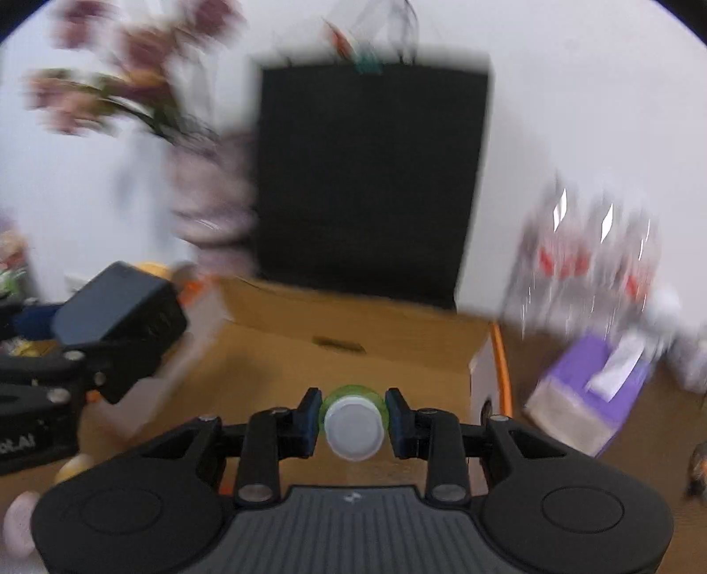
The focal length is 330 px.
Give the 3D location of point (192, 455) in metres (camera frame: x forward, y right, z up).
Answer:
(0.064, -0.038, -0.032)

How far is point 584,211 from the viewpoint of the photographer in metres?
0.349

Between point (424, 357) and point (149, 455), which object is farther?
point (424, 357)

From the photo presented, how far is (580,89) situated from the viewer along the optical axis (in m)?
0.261

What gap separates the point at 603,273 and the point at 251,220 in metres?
0.488

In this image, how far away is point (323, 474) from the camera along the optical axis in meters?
0.246

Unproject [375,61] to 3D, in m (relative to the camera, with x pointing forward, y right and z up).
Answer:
(0.244, 0.018, 0.245)

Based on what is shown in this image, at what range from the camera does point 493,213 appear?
0.402m

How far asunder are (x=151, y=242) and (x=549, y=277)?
0.747m

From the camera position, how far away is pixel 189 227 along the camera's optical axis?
0.403 metres

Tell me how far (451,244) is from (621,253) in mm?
260

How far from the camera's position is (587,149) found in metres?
0.304

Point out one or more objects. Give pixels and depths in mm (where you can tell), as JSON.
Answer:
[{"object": "purple tissue pack", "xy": [592, 389], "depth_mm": 253}, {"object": "bottle", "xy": [354, 420]}]

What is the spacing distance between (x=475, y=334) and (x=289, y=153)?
0.281 meters

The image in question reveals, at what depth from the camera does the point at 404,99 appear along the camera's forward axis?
0.848 feet

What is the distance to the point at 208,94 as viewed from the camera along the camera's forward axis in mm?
367

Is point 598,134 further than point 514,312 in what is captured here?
No

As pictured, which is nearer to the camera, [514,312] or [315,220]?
[315,220]
